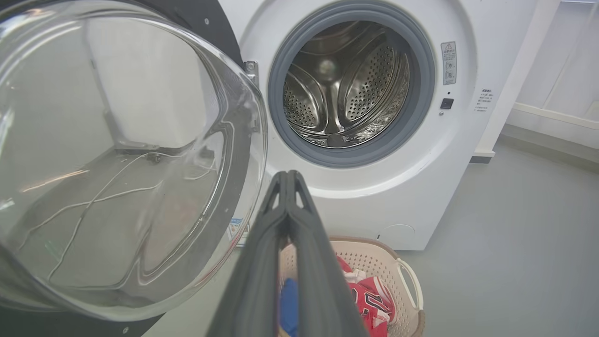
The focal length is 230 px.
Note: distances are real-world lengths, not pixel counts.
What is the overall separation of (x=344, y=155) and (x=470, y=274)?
1.795ft

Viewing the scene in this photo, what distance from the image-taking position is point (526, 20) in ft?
1.234

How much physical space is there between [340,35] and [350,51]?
0.074 meters

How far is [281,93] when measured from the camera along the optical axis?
18.43 inches

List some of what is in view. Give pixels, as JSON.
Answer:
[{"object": "bowl", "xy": [117, 154]}]

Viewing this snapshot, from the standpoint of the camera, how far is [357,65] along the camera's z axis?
81.5 cm

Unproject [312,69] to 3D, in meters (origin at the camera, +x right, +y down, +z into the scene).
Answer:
(0.052, -0.324, 0.798)

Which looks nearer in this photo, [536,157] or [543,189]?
[543,189]

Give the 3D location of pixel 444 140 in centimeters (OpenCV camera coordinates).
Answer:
(33.2, -4.9, 51.1)

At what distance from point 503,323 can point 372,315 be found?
1.276 feet

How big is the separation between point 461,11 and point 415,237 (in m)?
0.564

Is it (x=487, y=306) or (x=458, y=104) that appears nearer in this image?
(x=458, y=104)

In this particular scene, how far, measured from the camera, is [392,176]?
56.7 centimetres

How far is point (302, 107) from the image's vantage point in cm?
86.0

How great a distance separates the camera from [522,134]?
4.789 ft

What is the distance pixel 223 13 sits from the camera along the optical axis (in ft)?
1.025

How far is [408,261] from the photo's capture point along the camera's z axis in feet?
2.290

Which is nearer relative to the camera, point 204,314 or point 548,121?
point 204,314
